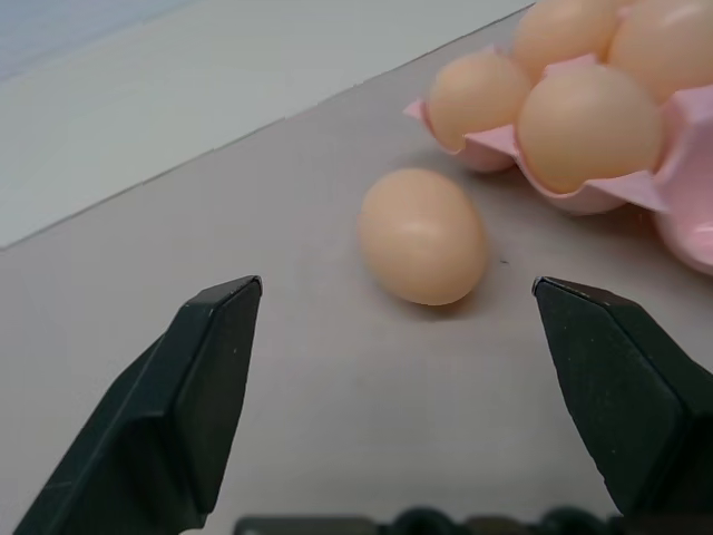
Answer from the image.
Can you tell how far the egg near <421, 233> is from the camera? [mm] Reply in plain English.
Answer:
The estimated depth of the egg near <421, 233> from the camera is 126 millimeters.
In this image, is the egg near <421, 233> narrower than 78 millimeters? Write 1 for yes and 0 for no.
Answer:
1
